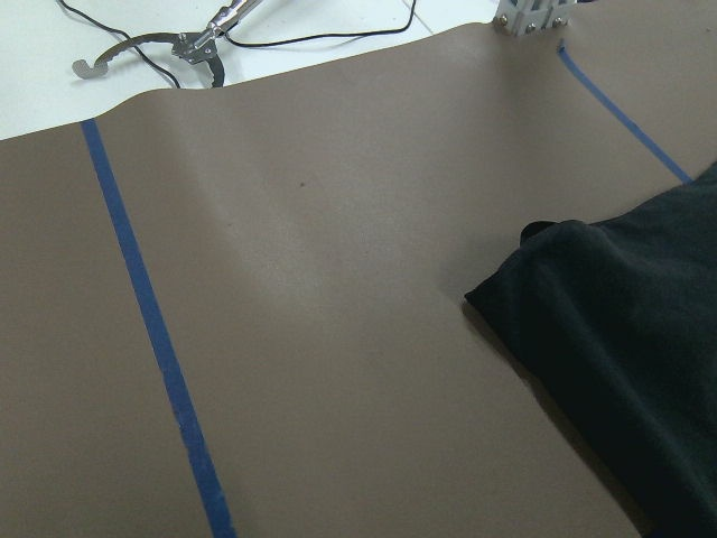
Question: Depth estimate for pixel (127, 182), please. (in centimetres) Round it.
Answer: 35 cm

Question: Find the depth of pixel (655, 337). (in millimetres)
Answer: 320 mm

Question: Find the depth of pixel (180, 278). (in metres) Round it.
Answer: 0.32 m

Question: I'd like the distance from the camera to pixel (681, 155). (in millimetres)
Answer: 420 mm

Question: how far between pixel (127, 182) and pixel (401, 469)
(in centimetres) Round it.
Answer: 26 cm

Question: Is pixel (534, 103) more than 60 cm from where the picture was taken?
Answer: no

